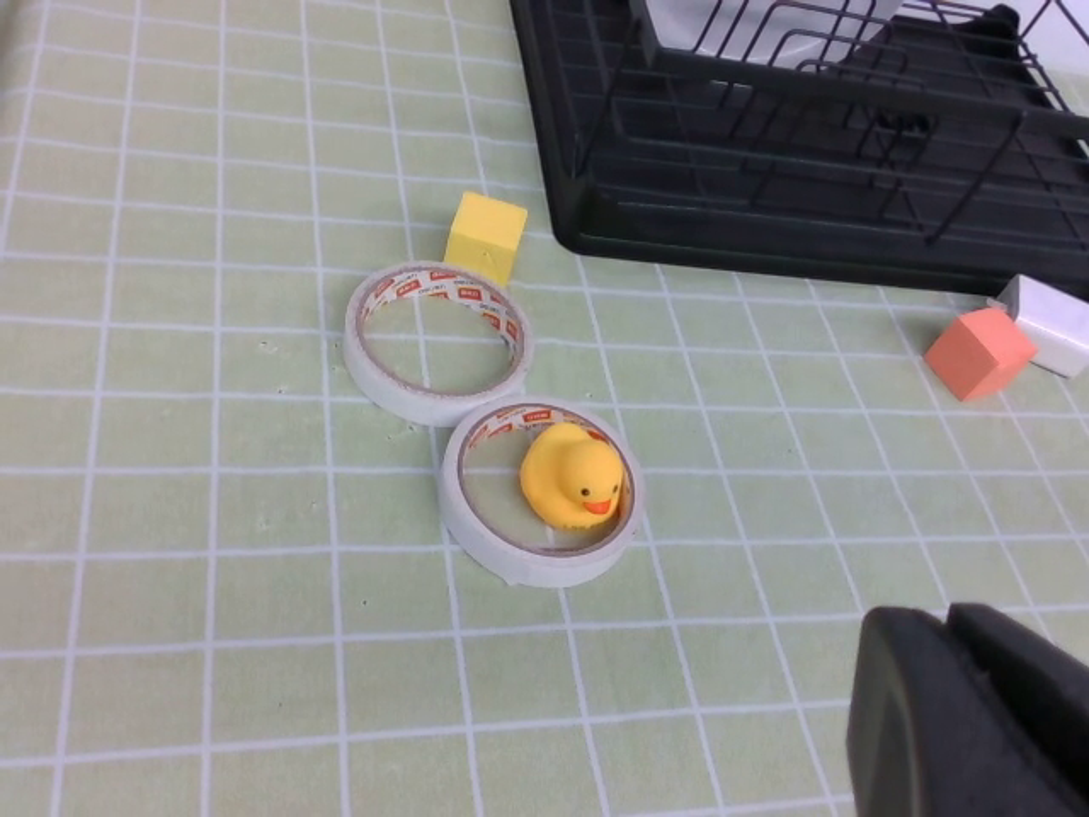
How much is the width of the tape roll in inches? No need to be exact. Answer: 4 in
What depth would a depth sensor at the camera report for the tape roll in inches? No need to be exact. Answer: 17 in
